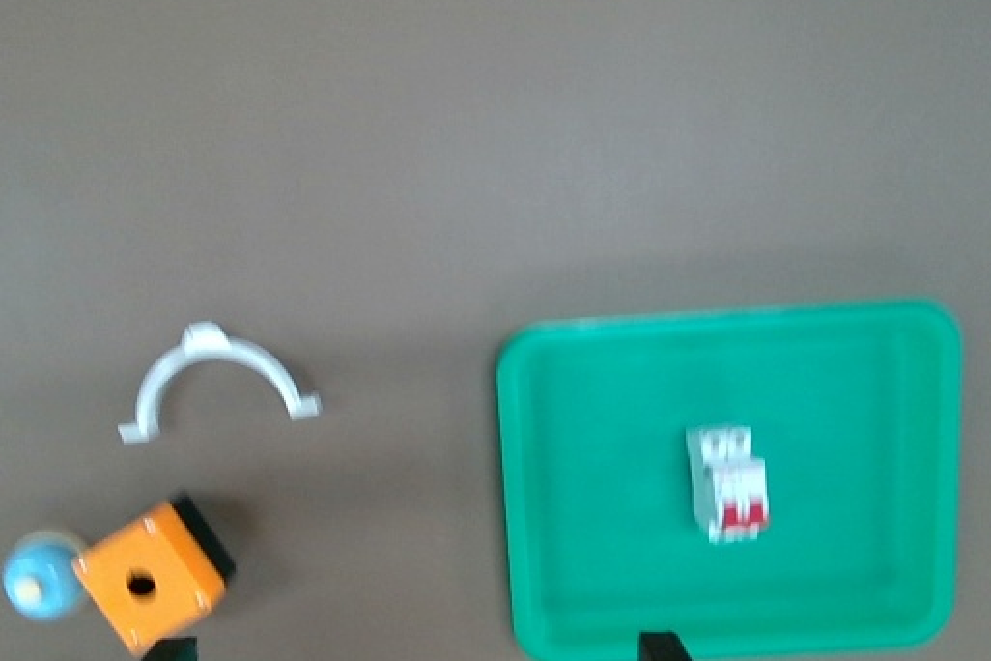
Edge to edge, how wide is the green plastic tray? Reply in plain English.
Looks like 0.330 meters.
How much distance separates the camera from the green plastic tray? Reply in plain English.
I'd say 0.559 meters.
